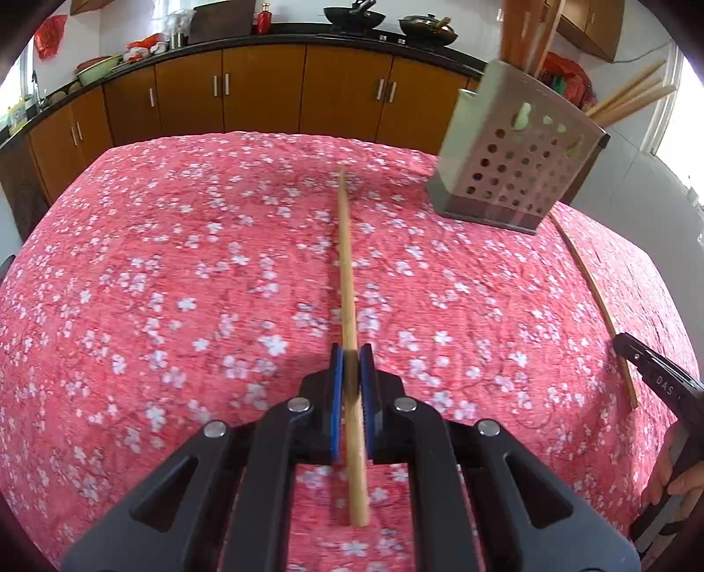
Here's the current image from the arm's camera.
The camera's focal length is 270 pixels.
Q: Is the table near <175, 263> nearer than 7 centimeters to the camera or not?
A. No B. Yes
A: A
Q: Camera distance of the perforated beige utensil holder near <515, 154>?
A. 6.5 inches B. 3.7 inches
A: A
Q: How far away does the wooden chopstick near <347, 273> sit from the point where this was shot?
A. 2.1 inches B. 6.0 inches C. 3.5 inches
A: B
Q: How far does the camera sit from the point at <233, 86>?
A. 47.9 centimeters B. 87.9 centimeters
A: B
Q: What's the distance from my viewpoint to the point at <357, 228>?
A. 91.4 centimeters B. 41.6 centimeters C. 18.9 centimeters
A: C
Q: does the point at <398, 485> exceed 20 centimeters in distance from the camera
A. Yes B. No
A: B
